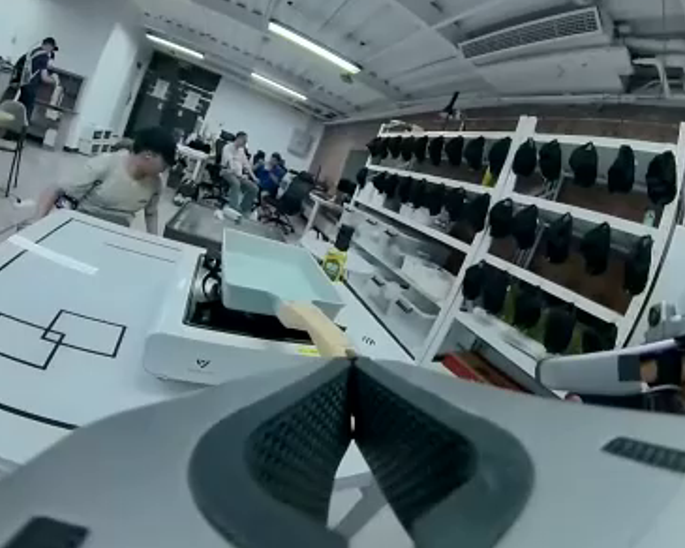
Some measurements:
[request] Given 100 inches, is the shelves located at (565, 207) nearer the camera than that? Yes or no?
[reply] yes
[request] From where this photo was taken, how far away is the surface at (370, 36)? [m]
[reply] around 2.701 metres
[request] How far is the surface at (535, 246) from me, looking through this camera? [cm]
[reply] around 198.5 centimetres
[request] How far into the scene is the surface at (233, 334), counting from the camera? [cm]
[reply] around 32.0 centimetres
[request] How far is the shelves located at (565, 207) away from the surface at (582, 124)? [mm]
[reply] around 1197 millimetres
